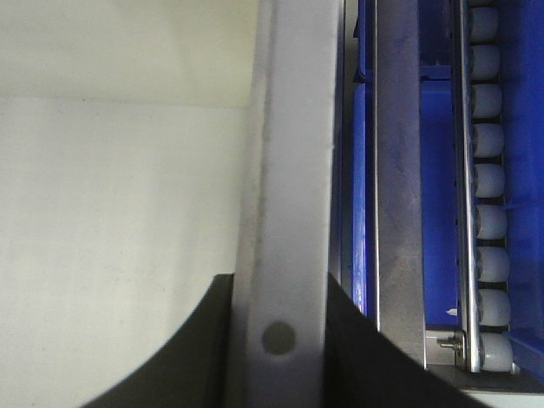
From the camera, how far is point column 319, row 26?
0.087 m

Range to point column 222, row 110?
0.319 m

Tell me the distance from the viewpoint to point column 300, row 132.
0.085 m

